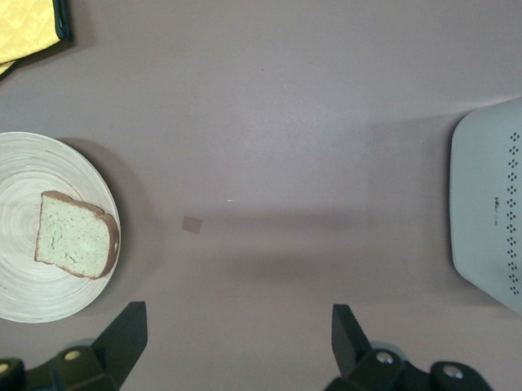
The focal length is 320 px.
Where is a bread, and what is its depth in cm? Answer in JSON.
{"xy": [78, 236], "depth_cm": 47.7}
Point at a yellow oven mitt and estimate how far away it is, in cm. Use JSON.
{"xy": [33, 24], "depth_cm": 48.1}
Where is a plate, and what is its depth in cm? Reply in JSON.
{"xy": [38, 293], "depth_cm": 53.2}
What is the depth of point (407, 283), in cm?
48.2
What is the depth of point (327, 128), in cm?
46.9
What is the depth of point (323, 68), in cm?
46.1
